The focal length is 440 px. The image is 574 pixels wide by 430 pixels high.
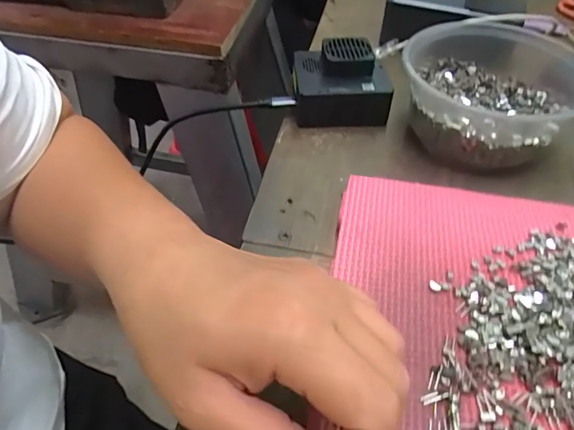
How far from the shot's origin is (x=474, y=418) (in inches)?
7.91

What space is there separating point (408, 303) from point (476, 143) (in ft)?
0.446

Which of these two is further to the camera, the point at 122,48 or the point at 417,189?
the point at 122,48

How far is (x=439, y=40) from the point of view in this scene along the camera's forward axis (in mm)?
377

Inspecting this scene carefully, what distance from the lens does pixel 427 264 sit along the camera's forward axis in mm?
257

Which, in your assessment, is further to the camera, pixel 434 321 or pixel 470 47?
pixel 470 47

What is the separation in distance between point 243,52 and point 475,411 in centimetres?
83.2

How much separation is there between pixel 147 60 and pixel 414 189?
0.425 m

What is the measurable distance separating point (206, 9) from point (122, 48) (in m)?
0.123

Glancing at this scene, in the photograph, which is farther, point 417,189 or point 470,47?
point 470,47

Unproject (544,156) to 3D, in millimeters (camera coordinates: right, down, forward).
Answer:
(193, -44, 333)

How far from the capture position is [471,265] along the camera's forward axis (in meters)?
0.257

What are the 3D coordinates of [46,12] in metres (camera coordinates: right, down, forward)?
(-0.318, -0.268, 0.586)

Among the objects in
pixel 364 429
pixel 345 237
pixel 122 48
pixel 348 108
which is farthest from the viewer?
pixel 122 48

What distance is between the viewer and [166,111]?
628 mm

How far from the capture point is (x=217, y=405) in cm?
15.0

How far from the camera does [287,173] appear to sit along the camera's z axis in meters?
0.333

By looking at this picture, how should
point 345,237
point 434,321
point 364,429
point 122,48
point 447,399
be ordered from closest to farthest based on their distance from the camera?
point 364,429, point 447,399, point 434,321, point 345,237, point 122,48

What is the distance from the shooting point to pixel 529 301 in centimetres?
23.8

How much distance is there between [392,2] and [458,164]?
20.7cm

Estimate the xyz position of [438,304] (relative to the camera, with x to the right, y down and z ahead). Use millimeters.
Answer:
(82, 49, 241)

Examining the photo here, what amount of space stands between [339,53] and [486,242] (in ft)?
0.643

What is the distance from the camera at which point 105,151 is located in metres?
0.298
